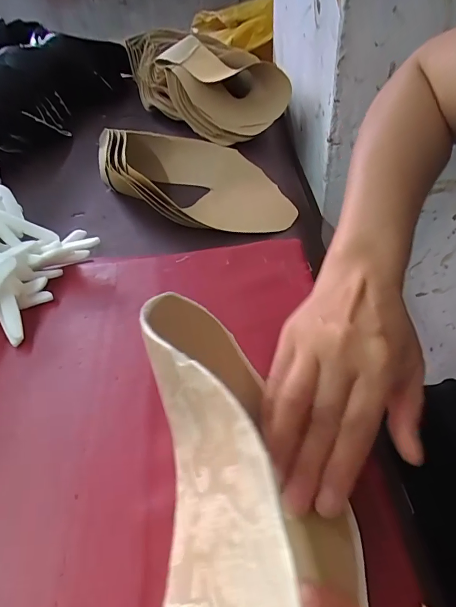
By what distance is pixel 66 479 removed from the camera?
0.236 metres

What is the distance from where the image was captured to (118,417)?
0.261 m

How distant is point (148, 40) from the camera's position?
2.130 feet

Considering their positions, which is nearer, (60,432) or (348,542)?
(348,542)

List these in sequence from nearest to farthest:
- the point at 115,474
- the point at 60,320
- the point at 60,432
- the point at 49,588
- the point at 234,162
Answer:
the point at 49,588
the point at 115,474
the point at 60,432
the point at 60,320
the point at 234,162

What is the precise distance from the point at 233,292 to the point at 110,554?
205 mm

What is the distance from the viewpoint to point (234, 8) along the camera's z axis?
1.344m

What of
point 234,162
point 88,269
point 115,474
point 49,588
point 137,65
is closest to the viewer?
point 49,588

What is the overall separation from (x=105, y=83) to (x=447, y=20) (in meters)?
0.513

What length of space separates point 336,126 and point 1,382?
0.432 m

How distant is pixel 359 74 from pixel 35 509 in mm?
485

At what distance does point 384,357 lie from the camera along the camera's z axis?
215 mm

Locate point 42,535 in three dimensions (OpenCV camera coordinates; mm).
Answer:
(-99, 124, 214)

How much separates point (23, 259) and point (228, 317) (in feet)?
0.593

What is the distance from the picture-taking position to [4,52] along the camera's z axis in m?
0.579

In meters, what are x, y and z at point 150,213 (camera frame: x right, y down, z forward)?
(-0.091, -0.105, 0.470)

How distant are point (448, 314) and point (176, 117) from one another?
1.840ft

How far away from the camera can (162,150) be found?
512mm

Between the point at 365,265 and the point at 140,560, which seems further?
the point at 365,265

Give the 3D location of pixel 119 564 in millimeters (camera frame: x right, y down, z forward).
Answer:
(-54, 131, 201)

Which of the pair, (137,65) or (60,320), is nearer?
(60,320)

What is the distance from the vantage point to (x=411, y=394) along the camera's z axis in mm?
219

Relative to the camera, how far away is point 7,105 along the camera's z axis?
0.546 metres
